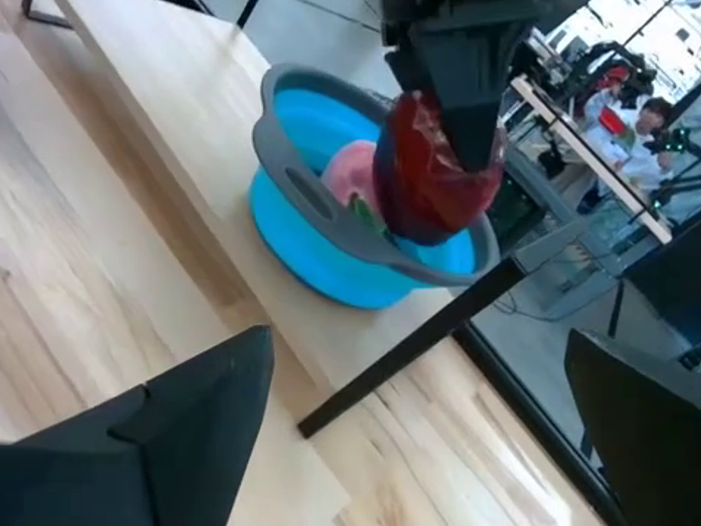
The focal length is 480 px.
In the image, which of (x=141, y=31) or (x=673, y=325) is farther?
(x=673, y=325)

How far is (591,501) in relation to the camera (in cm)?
43.9

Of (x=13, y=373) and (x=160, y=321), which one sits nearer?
(x=13, y=373)

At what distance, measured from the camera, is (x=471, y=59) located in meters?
0.211

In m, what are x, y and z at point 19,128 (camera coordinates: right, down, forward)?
(-0.215, -0.088, 0.322)

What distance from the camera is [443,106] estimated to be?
0.721 ft

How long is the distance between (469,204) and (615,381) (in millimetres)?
174

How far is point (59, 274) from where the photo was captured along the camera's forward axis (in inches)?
10.74

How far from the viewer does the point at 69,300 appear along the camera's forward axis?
0.267 metres

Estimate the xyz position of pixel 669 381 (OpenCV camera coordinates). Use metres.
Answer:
(0.052, 0.019, 0.074)

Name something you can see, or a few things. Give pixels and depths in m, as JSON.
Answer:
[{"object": "dark red apple", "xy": [437, 166], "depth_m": 0.240}, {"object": "blue bowl", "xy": [332, 240], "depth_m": 0.221}, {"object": "pink fruit", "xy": [351, 166], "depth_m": 0.312}]

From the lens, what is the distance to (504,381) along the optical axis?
0.470 m

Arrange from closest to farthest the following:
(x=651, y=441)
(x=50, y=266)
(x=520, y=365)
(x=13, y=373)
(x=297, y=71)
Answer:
1. (x=651, y=441)
2. (x=13, y=373)
3. (x=50, y=266)
4. (x=297, y=71)
5. (x=520, y=365)

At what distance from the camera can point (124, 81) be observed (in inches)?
13.59

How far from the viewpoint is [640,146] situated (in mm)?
3175

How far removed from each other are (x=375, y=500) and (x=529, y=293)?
2988mm

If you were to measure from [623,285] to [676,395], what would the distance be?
4217 millimetres

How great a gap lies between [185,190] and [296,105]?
3.88 inches
